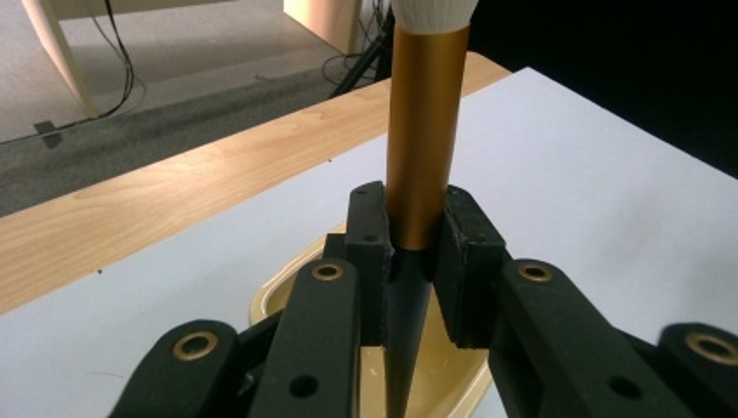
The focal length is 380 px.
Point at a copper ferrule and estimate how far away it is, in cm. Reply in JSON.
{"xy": [429, 56], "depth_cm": 7.5}
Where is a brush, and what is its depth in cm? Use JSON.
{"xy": [432, 21], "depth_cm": 7.1}
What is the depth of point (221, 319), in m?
0.24
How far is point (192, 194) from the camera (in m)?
0.33
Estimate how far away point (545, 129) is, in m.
0.46
